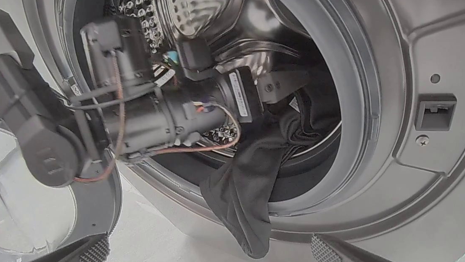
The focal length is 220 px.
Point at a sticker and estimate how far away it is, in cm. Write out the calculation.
Pixel: (241, 107)
Endpoints: (232, 72), (245, 116)
Span in pixels = sqrt((245 - 232)^2 + (116 - 72)^2) = 46 px
Real span: about 4.3 cm
Distance from the camera = focal length * real span / span in pixels = 220 * 4.3 / 46 = 20.6 cm
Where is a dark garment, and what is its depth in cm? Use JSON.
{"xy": [236, 192], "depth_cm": 26.8}
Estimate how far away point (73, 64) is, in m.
0.234
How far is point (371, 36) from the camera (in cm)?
8.2
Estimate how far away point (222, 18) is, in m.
0.407
